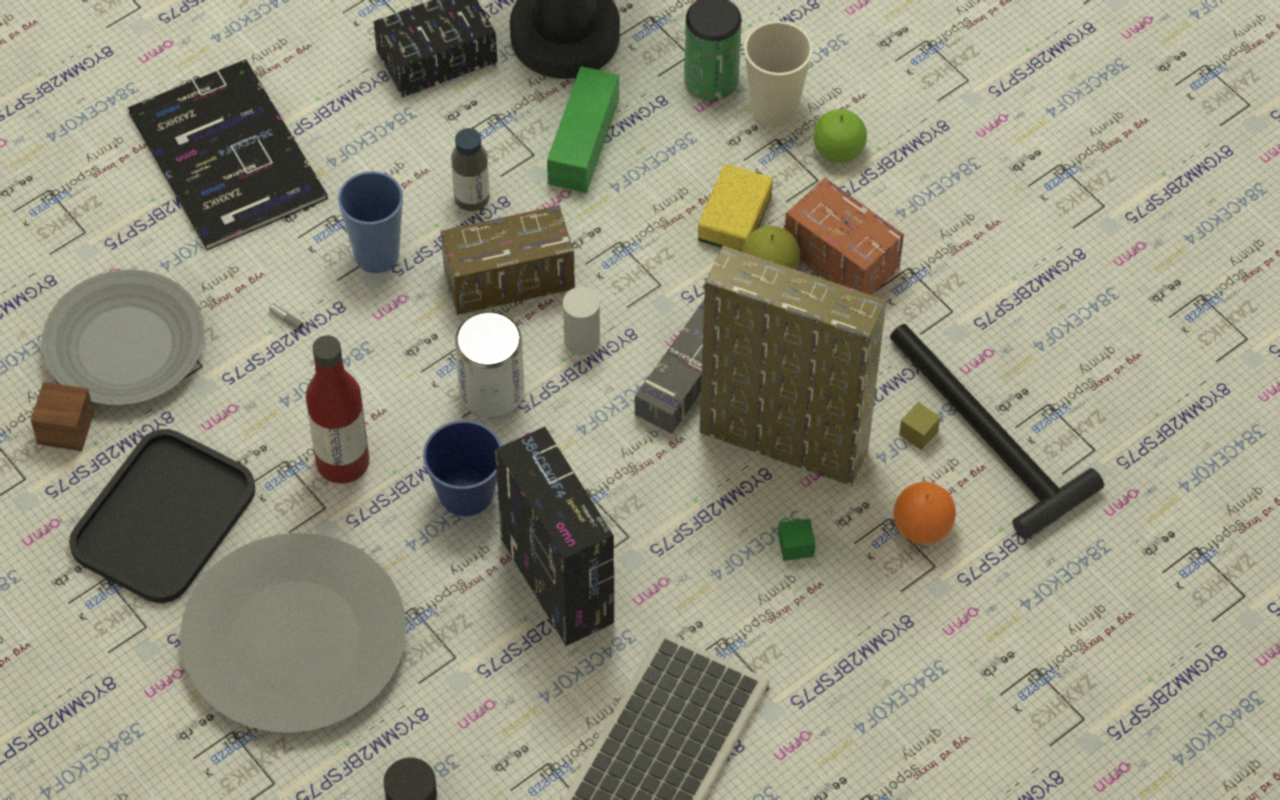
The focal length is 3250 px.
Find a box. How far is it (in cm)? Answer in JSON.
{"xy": [789, 364], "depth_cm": 344.8}
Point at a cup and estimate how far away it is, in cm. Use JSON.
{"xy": [462, 466], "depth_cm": 360.1}
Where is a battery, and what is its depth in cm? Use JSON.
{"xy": [286, 316], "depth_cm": 370.6}
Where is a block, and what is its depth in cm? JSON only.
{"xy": [583, 129], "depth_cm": 380.1}
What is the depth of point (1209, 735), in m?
3.44
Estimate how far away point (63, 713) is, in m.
3.45
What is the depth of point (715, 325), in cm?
344.3
